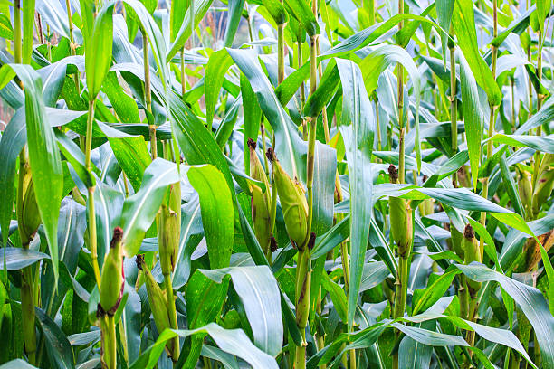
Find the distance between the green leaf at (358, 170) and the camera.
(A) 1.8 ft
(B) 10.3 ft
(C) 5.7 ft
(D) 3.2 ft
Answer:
C
